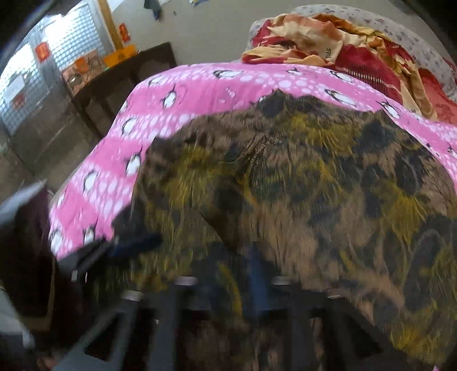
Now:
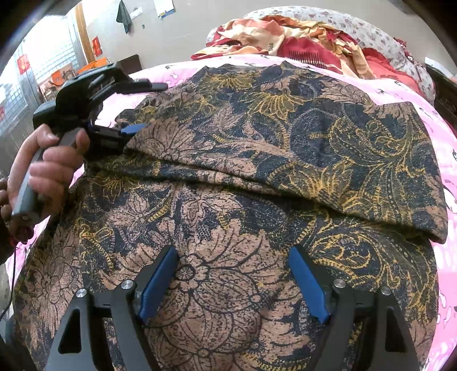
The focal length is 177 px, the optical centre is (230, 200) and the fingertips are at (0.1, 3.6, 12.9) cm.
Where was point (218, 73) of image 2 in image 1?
[301, 110]
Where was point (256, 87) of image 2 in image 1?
[358, 158]
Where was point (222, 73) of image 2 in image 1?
[306, 111]
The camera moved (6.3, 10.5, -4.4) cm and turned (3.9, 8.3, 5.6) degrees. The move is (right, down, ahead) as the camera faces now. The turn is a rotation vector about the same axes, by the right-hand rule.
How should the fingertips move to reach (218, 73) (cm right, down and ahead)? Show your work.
Match in image 1: (301, 110)
Lens distortion: too large to triangulate
Depth: about 22.3 cm
Right of the camera: about -1.9 cm
Down from the camera: about -19.8 cm
Offset = (right, down, depth) - fingertips = (-1.9, -19.8, 22.3) - (0.1, 3.6, 12.9) = (-2.0, -23.4, 9.4) cm
Would closing now pinch that exact spot? no
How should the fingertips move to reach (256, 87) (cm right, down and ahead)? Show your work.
Match in image 1: (358, 158)
Lens distortion: too large to triangulate
Depth: about 19.3 cm
Right of the camera: about 3.4 cm
Down from the camera: about -14.5 cm
Offset = (right, down, depth) - fingertips = (3.4, -14.5, 19.3) - (0.1, 3.6, 12.9) = (3.3, -18.1, 6.4) cm
Would closing now pinch that exact spot? no
